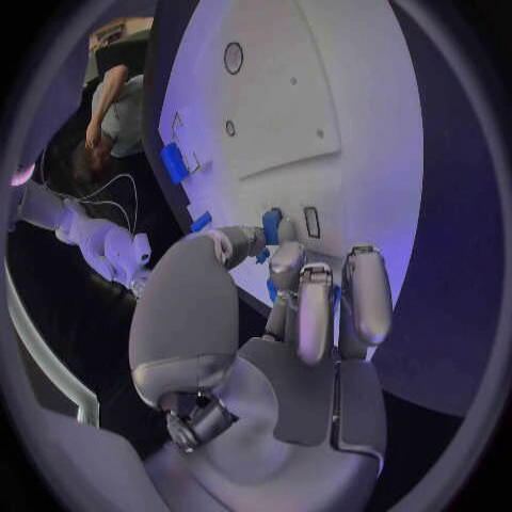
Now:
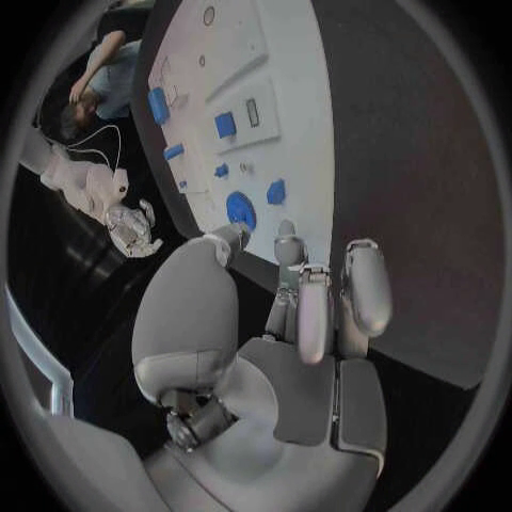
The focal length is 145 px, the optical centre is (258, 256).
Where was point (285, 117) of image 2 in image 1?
[355, 238]
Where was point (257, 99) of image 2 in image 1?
[321, 209]
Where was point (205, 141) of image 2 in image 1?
[240, 221]
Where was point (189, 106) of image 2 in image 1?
[215, 175]
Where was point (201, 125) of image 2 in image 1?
[233, 203]
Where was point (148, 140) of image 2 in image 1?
[167, 187]
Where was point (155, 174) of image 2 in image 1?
[177, 219]
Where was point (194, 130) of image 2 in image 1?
[225, 204]
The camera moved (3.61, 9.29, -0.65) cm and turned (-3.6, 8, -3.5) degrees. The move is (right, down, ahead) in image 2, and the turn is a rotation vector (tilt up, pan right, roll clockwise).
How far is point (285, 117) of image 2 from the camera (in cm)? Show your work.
Match in image 1: (355, 238)
Lens distortion: too large to triangulate
Depth by eye: about 11.3 cm
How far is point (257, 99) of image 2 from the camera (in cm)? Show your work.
Match in image 1: (321, 209)
Lens distortion: too large to triangulate
Depth by eye: about 11.2 cm
